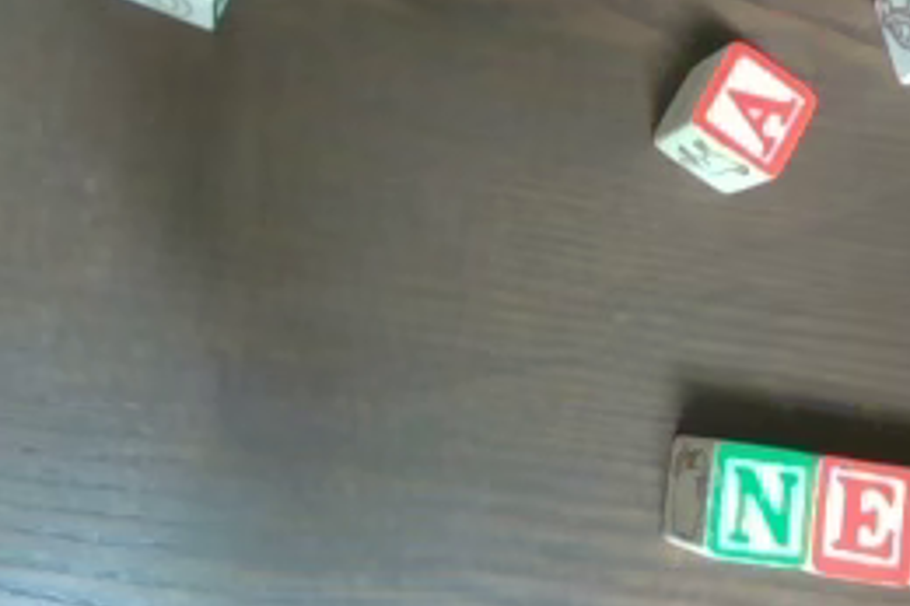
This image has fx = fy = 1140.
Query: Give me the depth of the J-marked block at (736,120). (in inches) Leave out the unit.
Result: 12.4
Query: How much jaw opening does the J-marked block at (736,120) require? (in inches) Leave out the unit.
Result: 1.4
